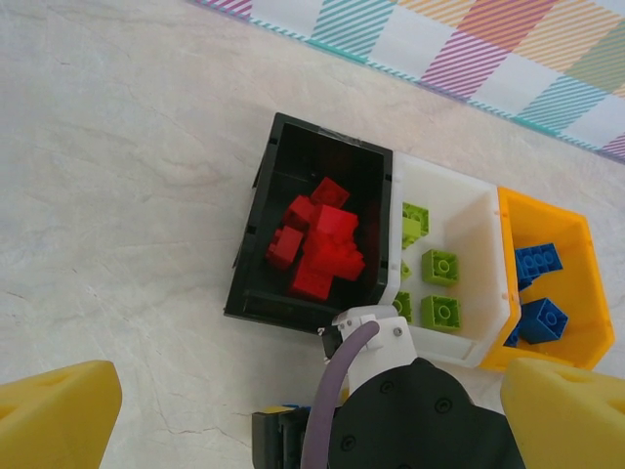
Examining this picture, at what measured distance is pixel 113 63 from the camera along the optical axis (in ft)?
1.36

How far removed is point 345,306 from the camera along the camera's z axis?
1.166 ft

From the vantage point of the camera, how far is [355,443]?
5.67 inches

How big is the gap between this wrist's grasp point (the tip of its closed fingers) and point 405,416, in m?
0.07

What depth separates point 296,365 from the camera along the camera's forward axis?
0.34 m

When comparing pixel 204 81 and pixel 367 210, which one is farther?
pixel 204 81

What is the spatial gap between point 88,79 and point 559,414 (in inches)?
18.45

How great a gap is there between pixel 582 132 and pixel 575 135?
0.033 feet

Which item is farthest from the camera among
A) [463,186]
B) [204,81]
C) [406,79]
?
[406,79]

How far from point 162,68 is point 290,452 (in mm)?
407

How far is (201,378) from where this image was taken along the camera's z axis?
1.031 ft

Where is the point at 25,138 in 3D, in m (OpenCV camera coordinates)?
(-0.260, -0.090, 0.351)

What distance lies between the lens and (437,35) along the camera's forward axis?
0.51 metres

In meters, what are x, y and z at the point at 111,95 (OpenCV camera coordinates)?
(-0.204, -0.147, 0.397)

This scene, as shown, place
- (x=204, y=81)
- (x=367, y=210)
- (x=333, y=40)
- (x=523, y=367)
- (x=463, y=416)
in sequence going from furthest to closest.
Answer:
(x=333, y=40) > (x=204, y=81) > (x=367, y=210) > (x=463, y=416) > (x=523, y=367)

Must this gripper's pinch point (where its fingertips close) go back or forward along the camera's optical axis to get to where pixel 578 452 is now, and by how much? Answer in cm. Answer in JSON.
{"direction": "back", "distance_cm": 2.4}

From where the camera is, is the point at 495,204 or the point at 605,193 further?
the point at 605,193

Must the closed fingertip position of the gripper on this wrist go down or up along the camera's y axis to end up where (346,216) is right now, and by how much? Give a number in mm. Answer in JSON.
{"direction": "up", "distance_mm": 53}

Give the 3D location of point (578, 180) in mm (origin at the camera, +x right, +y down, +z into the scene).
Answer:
(413, -84, 577)

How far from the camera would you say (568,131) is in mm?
625

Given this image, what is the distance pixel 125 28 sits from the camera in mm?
438

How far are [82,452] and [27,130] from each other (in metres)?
0.38

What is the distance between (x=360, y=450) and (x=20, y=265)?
12.13 inches

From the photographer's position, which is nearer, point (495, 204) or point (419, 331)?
point (419, 331)

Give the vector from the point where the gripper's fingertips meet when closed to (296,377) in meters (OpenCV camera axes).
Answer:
(-0.010, 0.090, 0.245)

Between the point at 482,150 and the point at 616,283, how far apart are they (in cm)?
25.1

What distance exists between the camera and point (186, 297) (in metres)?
0.34
